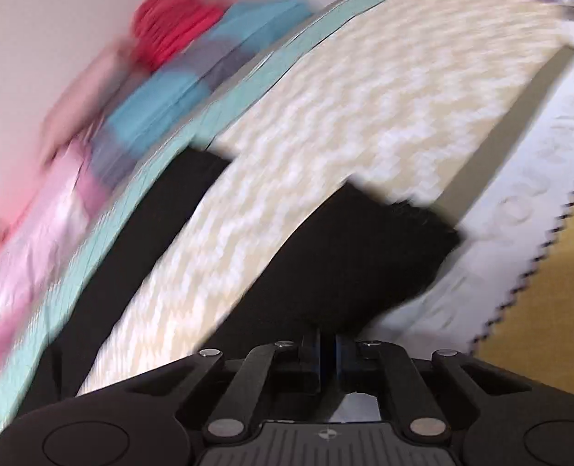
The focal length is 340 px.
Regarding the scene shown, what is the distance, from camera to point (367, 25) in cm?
35.1

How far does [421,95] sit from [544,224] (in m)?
0.14

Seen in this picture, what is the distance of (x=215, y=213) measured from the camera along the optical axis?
28.0cm

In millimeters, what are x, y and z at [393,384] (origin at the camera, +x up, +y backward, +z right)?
(-34, -70, 23)

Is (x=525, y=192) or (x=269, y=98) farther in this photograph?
(x=269, y=98)

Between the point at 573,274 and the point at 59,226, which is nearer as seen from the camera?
the point at 573,274

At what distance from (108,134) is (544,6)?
3.349 feet

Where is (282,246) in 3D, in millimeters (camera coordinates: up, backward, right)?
(-8, -211, -3)

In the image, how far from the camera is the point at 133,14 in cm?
109.0

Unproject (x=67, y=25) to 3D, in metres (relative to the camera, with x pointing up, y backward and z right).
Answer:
(0.807, -0.977, -0.879)

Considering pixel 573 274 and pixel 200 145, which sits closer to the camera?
pixel 573 274

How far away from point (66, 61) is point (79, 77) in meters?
0.21

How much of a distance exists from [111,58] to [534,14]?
3.756ft

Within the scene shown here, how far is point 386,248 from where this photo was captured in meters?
0.17

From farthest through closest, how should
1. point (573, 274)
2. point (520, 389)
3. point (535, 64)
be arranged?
1. point (535, 64)
2. point (573, 274)
3. point (520, 389)

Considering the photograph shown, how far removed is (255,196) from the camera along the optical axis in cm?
26.3

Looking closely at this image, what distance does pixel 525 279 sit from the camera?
12.5 cm

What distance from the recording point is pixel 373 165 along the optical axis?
0.21m

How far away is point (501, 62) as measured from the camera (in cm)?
20.7

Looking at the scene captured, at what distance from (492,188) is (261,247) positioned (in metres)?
0.14

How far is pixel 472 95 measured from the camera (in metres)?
0.20

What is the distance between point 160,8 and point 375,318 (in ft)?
4.49

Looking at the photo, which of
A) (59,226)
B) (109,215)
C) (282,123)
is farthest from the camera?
(59,226)
